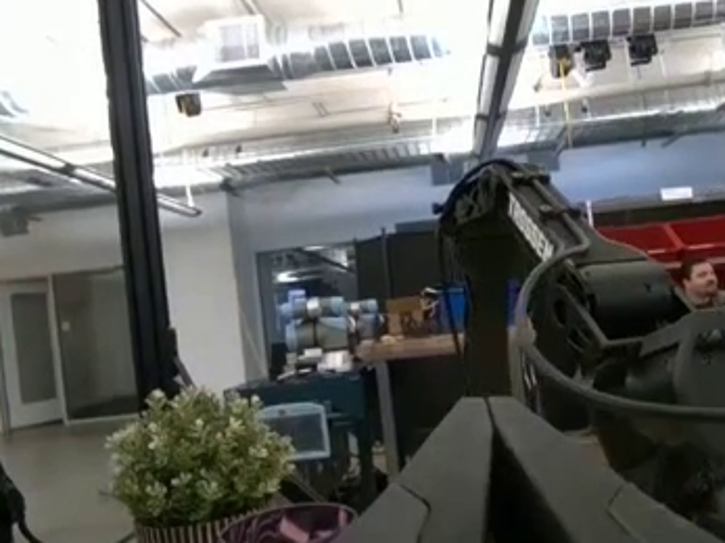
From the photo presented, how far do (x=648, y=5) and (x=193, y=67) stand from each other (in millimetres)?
2349

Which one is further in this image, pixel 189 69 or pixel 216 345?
pixel 216 345

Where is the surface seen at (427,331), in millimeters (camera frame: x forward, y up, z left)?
(2947, -262, -288)

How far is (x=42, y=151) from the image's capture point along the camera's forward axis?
4.57 metres

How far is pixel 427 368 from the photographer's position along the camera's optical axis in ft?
9.65

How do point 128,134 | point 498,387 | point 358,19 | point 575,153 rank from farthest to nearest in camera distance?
point 575,153, point 358,19, point 128,134, point 498,387

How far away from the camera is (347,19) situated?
12.129 feet

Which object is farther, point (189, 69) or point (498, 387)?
point (189, 69)

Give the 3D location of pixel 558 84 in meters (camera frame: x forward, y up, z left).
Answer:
(4.127, 1.142, -1.209)

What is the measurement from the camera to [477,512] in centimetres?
6.6

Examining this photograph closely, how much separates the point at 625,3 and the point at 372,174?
7.423 ft

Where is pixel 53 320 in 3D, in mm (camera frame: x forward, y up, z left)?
(5138, -368, 2253)

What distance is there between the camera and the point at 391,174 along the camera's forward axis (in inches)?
201.46

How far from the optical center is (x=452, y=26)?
141.85 inches

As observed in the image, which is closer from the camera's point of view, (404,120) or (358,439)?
(358,439)

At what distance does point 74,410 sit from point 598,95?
4.21m

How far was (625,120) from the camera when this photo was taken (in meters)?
4.30

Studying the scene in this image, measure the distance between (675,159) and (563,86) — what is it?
3.249ft

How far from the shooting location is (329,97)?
4.55 meters

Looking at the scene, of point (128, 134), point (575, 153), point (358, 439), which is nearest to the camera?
point (128, 134)

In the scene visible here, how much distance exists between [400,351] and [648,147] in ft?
9.05

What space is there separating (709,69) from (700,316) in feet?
13.93

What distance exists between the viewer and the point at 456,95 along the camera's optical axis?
4.53 metres
